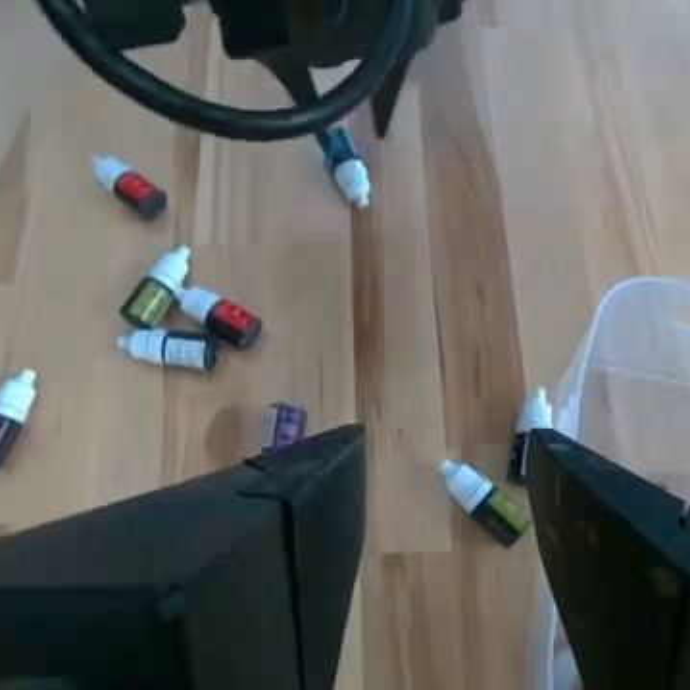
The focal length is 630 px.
Operator: In the camera image, is it false that the white cap seen at (x=14, y=398) isn't on the stray bottle seen at (x=489, y=506)'s right?
Robot: No
Operator: If the right side of the image is trimmed away right up to the gripper, is the white cap seen at (x=14, y=398) removed?
Robot: No
Operator: Which way should a virtual pan shift the view, right or left, so that the stray bottle seen at (x=489, y=506) drifts toward the edge?
Robot: Left
Operator: If this image were a map with north pointing down, which of the stray bottle seen at (x=489, y=506) or the white cap seen at (x=14, y=398) would lie further north?
Robot: The stray bottle
